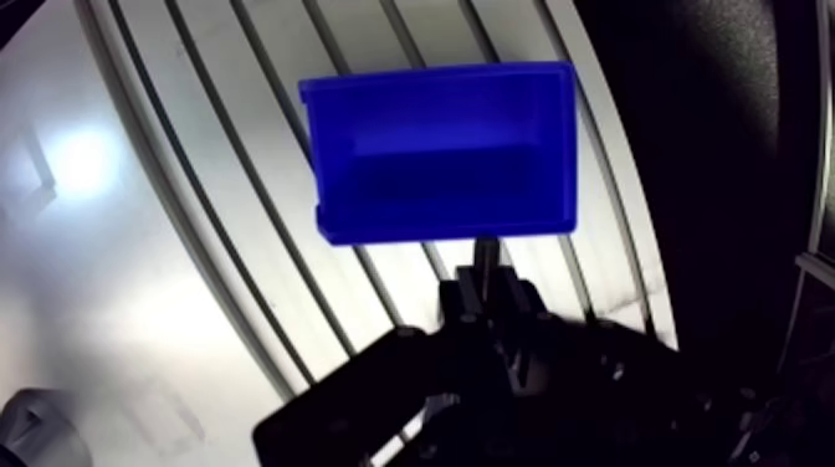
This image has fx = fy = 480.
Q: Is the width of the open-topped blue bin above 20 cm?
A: No.
